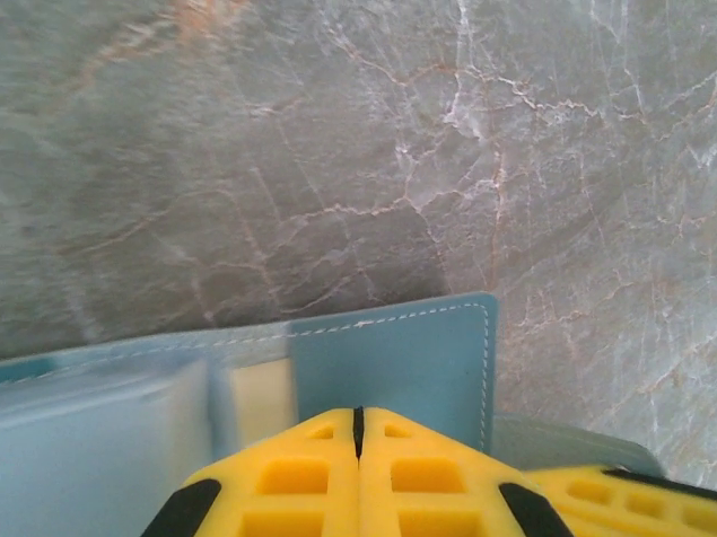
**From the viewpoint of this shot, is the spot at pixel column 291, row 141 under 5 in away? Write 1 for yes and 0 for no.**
1

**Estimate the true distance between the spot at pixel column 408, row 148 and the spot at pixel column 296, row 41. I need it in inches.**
1.4

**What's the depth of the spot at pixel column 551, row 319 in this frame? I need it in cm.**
15.2

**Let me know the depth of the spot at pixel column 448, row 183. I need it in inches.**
4.7

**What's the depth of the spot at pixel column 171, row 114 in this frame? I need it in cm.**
8.2

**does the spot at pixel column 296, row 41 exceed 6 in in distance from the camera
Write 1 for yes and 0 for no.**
0

